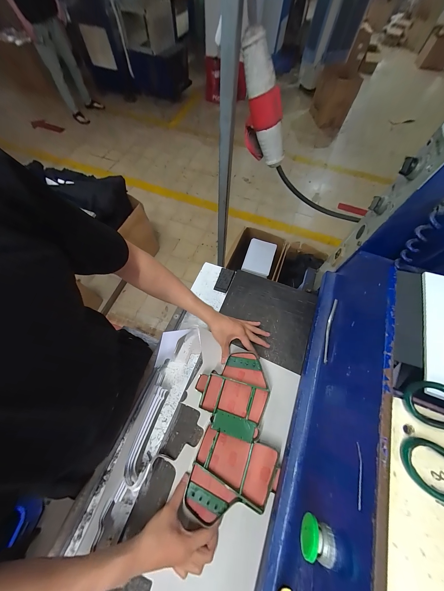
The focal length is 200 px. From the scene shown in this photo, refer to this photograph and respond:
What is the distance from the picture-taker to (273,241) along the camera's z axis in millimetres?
1592

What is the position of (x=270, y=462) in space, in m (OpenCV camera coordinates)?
(0.101, 0.345, 0.421)

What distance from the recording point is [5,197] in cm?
17.9

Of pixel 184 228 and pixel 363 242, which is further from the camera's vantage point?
pixel 184 228

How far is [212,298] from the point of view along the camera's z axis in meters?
0.661

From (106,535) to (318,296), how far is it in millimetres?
749

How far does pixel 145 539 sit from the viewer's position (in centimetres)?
34.6

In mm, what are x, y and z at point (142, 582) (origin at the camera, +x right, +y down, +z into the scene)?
(-146, 530, 376)

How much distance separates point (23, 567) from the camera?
0.913 ft

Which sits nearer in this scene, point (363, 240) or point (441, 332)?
point (441, 332)

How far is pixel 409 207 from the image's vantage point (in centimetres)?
34.9

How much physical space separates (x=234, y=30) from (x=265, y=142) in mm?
197

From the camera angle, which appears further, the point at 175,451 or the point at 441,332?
the point at 175,451

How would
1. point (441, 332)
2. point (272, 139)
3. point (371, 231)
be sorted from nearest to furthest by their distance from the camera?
point (441, 332), point (371, 231), point (272, 139)

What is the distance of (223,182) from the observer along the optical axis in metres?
0.623

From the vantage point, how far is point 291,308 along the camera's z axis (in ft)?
2.031

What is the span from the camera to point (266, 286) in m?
0.647

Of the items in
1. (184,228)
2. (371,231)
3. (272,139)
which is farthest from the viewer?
(184,228)

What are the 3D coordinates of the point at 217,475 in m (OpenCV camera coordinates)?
(-0.008, 0.367, 0.416)

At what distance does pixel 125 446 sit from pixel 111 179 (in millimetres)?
1546

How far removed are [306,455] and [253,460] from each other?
124mm

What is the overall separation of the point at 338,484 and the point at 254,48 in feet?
2.516

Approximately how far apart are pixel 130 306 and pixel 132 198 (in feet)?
2.684
